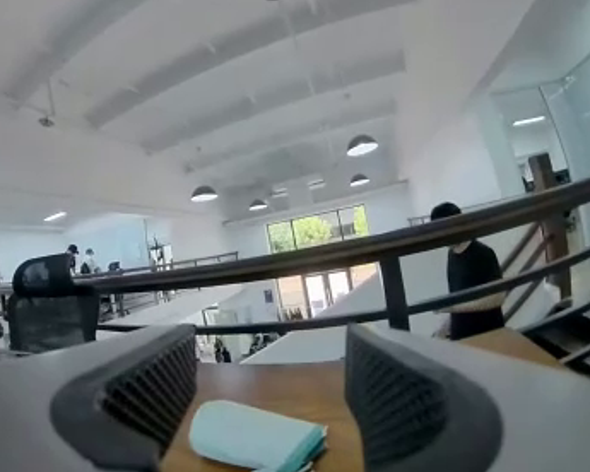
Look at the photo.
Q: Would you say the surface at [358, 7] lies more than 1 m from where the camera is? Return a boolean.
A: true
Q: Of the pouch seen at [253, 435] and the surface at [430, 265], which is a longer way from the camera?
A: the surface at [430, 265]
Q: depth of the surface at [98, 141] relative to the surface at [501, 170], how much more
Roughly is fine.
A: 1.2 m
